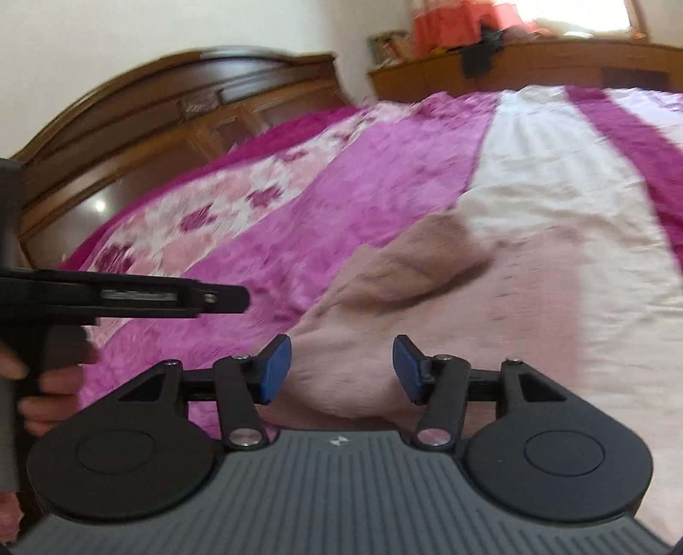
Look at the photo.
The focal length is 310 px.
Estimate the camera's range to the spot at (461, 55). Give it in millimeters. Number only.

1677

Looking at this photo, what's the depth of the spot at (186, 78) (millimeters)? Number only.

983

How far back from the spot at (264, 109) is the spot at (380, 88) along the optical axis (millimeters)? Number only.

928

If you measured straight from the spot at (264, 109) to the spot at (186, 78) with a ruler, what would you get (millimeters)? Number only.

371

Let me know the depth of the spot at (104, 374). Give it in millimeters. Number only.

324

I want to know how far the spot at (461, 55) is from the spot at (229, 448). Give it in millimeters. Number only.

2325

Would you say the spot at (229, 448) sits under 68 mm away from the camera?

yes

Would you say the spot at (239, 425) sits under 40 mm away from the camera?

no

